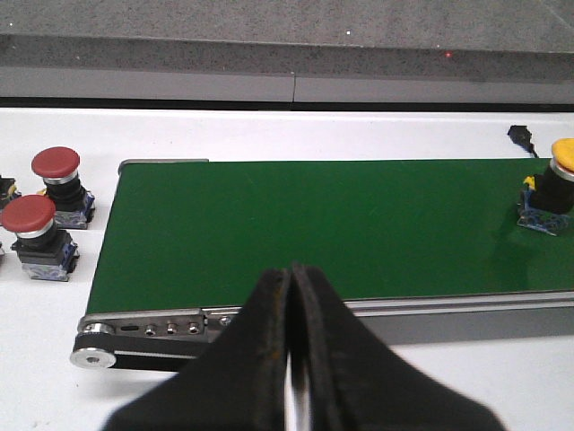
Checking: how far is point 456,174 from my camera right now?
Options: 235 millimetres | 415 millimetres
415 millimetres

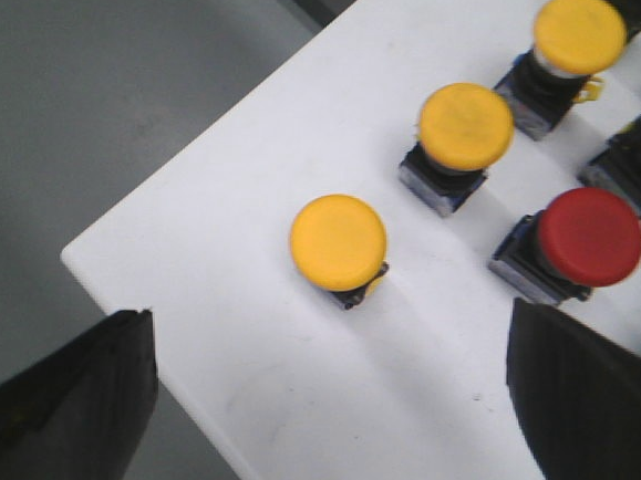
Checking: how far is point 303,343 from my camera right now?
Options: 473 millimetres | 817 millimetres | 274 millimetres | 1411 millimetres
274 millimetres

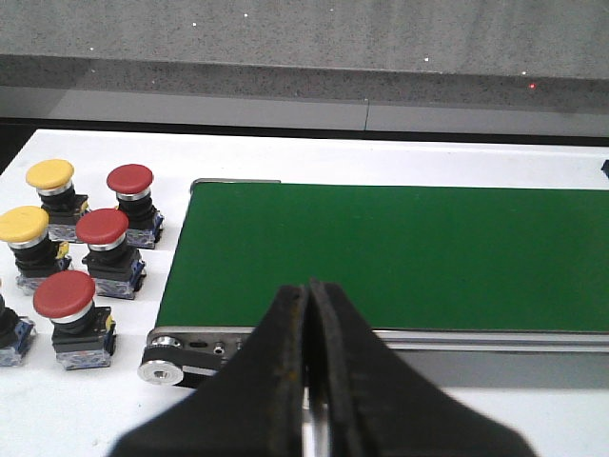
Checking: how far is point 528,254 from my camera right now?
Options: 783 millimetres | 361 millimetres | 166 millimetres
361 millimetres

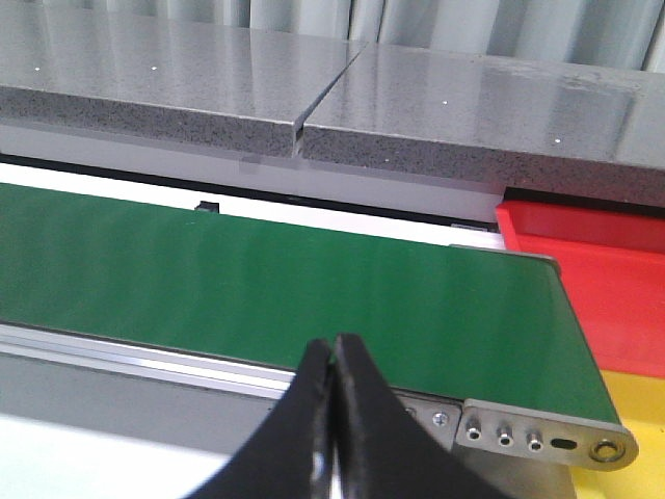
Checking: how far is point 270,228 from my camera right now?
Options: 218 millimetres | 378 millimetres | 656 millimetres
378 millimetres

